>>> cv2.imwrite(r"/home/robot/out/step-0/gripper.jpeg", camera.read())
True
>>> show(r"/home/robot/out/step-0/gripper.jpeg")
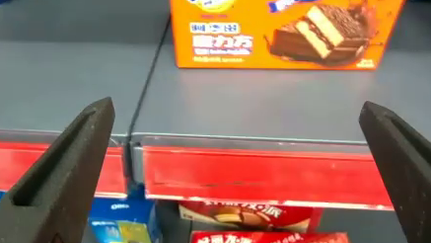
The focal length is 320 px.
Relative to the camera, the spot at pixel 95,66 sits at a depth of 30.6 cm.
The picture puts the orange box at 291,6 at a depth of 26.9 cm.
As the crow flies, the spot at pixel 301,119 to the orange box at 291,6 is 9.4 cm.
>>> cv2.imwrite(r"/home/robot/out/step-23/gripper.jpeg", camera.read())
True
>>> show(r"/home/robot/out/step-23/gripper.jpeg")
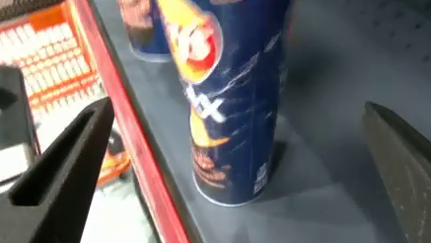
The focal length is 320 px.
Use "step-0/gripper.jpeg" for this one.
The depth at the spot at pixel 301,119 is 25.9 cm.
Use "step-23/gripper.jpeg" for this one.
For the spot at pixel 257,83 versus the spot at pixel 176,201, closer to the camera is the spot at pixel 257,83.
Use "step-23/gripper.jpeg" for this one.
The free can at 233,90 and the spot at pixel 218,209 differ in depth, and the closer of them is the free can at 233,90.
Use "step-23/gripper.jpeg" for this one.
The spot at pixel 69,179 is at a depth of 8.7 cm.
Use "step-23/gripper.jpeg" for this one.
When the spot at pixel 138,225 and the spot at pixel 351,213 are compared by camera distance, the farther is the spot at pixel 138,225.
